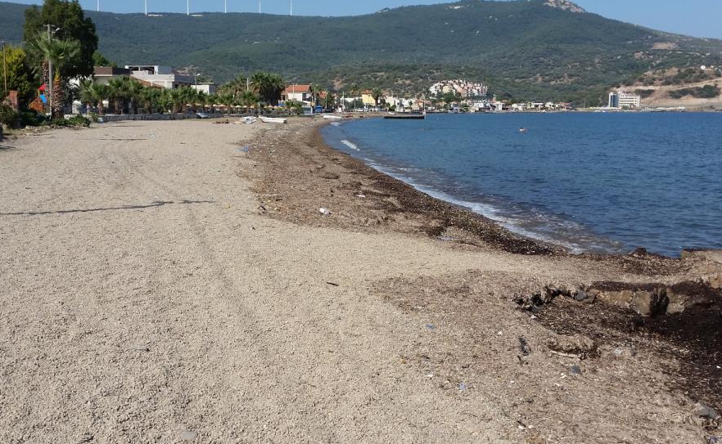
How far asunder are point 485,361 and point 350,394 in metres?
1.73

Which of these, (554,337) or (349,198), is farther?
(349,198)

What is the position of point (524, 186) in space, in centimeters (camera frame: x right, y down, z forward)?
(636, -142, 3238)

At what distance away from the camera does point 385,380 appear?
7.09 meters

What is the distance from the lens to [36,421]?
554cm

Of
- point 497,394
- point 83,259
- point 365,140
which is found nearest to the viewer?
point 497,394

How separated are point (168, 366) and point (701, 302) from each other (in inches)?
297

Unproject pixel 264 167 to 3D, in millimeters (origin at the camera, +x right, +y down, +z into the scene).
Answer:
(-3663, -2086, 30853)

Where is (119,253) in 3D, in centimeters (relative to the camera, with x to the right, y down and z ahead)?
(-343, 45, 1147)

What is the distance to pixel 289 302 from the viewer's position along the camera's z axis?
372 inches

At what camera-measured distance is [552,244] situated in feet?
57.3

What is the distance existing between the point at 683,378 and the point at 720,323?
2.59m

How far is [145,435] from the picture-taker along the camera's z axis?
18.0 feet

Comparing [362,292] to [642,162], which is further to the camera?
[642,162]

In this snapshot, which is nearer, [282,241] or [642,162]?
[282,241]

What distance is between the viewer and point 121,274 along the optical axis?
33.3 ft

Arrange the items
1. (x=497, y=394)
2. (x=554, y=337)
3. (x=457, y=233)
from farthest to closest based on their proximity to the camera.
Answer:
(x=457, y=233) > (x=554, y=337) > (x=497, y=394)

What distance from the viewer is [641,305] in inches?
428

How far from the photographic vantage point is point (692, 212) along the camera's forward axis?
25130 millimetres

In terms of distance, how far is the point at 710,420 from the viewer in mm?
7011

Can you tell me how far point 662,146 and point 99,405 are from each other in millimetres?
68747

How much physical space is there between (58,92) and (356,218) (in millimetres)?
58085

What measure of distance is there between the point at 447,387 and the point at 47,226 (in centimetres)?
871
